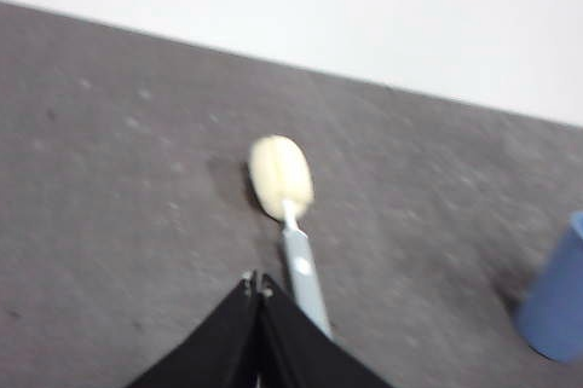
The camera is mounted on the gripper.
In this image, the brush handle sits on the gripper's right.
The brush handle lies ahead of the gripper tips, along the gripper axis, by 0.270 m.
